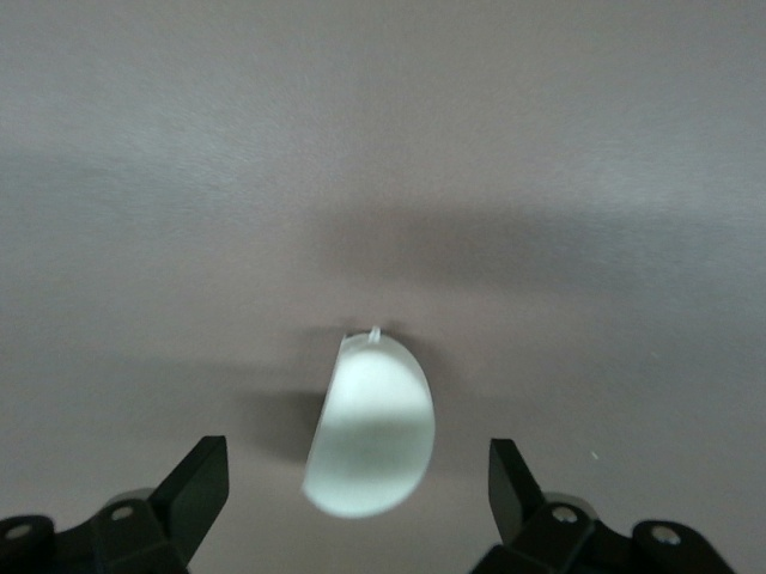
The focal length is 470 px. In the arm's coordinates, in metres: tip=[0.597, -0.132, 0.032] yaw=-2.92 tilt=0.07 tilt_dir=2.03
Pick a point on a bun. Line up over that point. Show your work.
Bun: at (368, 433)
Where the gripper would land: (357, 463)
Offset right in the image ≈ 0.004 m
Offset up in the image ≈ 0.011 m
Image right, in the arm's axes = (cos(yaw), sin(yaw)) = (cos(-2.92), sin(-2.92)) = (-0.976, -0.220)
Image up, in the arm's axes = (-sin(yaw), cos(yaw)) = (0.220, -0.976)
Move = offset right · image right + offset up · image up = 0.004 · (-0.976, -0.220) + 0.011 · (0.220, -0.976) = (-0.001, -0.012) m
Goal = tip + move = (0.597, -0.132) + (-0.001, -0.012) = (0.596, -0.144) m
Length of the move = √((-0.001)² + (-0.012)²) = 0.012 m
Lined up already (within 0.02 m)? 0.012 < 0.02, so yes
